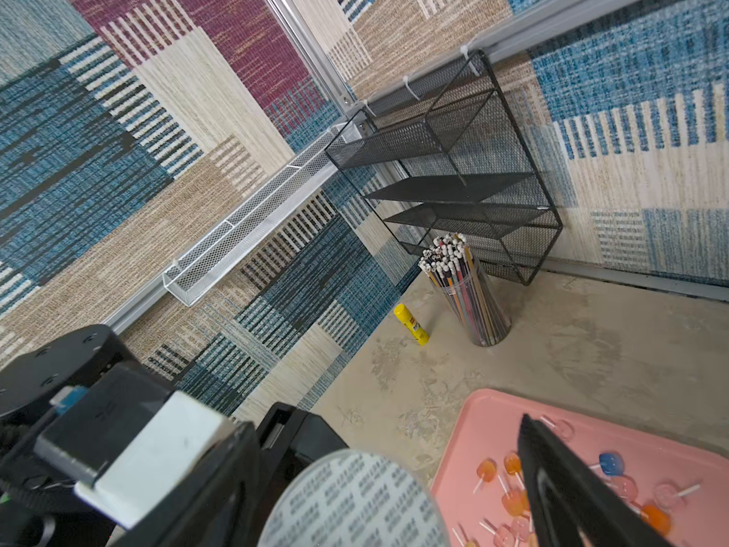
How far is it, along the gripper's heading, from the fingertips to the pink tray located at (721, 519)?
100 mm ahead.
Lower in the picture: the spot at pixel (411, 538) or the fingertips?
The spot at pixel (411, 538) is lower in the picture.
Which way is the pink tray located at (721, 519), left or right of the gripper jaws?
Hmm, right.
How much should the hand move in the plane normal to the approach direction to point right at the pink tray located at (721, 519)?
You'd move 299 mm right and 236 mm down.
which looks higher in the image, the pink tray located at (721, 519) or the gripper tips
The gripper tips are higher in the image.
